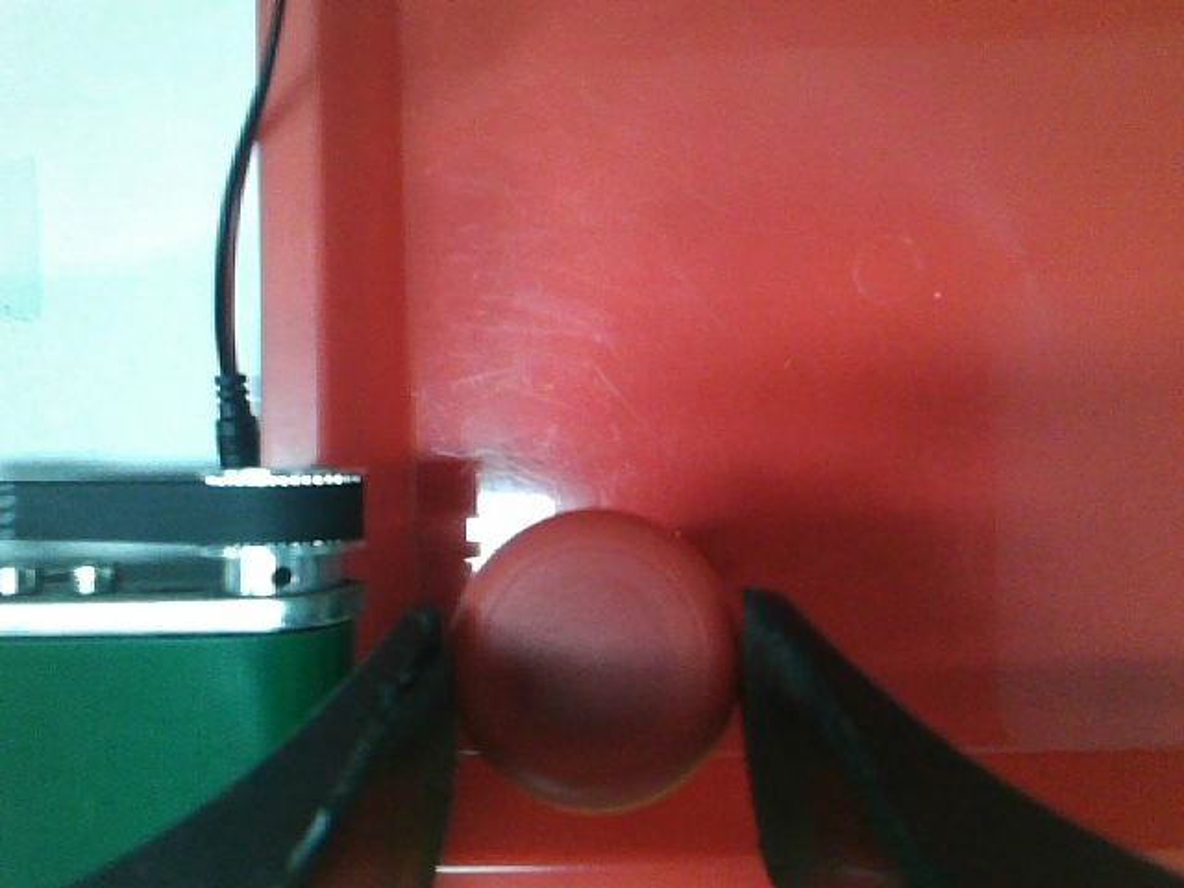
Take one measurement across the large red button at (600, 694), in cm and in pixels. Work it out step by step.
Physical span ~ 3.6 cm
Endpoints: (578, 513), (614, 809)
Span in pixels = sqrt((614 - 578)**2 + (809 - 513)**2) = 298 px
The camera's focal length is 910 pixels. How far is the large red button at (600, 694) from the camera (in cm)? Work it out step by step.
Distance = focal length * physical span / span in pixels = 910 * 3.6 / 298 = 11.0 cm
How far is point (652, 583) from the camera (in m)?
0.12
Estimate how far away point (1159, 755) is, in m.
0.19
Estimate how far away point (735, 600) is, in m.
0.21
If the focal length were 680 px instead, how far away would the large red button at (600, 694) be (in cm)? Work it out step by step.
Distance = focal length * physical span / span in pixels = 680 * 3.6 / 298 = 8.2 cm
